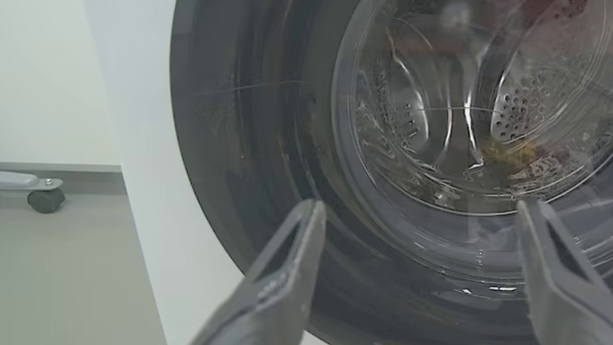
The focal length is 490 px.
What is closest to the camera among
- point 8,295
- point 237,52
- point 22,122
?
point 237,52

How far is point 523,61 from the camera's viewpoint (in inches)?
14.41

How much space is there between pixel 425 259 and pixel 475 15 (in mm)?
202

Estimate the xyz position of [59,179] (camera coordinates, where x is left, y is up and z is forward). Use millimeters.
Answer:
(543, -17, 1238)

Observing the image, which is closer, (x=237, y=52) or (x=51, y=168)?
(x=237, y=52)

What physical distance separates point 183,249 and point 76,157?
93.0cm

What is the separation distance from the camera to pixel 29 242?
101.6cm

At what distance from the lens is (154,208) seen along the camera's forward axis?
41.9 cm

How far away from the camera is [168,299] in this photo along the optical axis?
1.527 ft

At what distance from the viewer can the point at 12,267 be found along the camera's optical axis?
0.956 meters

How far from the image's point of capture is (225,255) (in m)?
0.429

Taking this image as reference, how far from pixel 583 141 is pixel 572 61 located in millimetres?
78

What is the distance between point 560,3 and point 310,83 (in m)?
0.193

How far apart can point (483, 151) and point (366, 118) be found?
0.113m

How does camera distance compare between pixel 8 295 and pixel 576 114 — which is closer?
pixel 576 114

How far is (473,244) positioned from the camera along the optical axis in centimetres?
41.8

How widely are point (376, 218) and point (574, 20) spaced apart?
0.218 meters

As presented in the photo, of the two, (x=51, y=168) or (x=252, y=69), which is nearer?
(x=252, y=69)

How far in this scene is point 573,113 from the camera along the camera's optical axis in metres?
0.383

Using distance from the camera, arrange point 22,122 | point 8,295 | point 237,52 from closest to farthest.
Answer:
point 237,52 < point 8,295 < point 22,122

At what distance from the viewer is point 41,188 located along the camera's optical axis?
1190 mm

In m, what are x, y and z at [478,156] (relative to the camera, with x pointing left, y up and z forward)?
(-0.150, 0.015, 0.412)

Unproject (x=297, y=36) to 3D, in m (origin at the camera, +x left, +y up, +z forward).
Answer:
(0.004, 0.086, 0.321)
